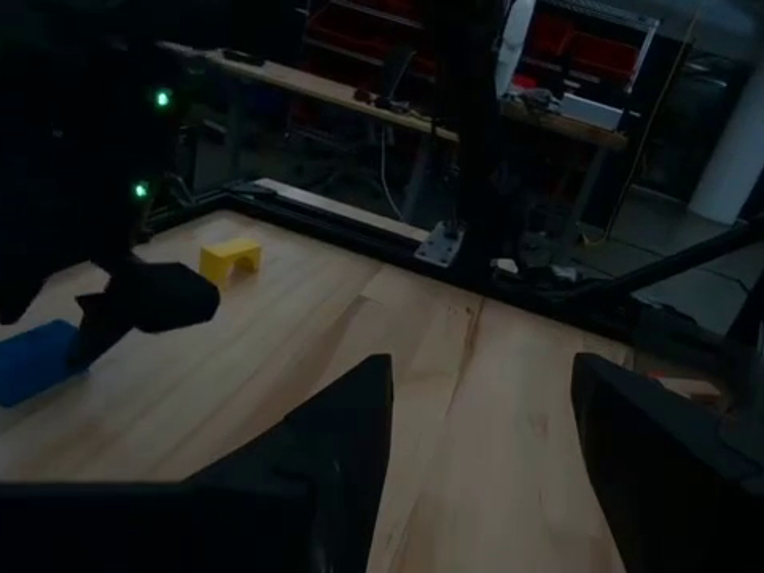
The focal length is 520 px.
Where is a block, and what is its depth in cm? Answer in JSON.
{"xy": [18, 366], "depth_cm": 33.1}
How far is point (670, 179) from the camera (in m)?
4.87
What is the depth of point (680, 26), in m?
3.81
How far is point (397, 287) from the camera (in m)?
0.67
